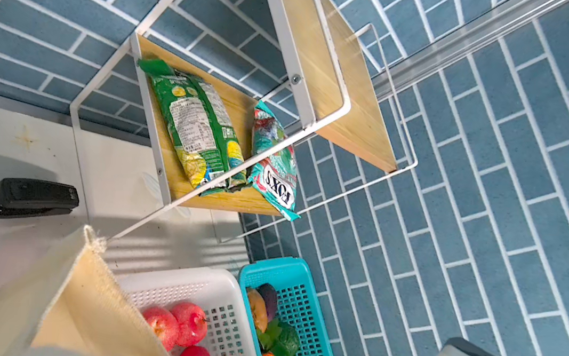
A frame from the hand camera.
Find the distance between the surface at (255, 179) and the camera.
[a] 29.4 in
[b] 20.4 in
b
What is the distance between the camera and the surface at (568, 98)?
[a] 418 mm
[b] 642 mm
b
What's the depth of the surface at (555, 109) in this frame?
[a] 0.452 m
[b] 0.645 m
b
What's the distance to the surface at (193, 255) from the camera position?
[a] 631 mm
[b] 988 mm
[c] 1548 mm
a
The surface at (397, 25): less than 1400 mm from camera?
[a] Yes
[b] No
a
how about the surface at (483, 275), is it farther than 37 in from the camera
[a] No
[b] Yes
a
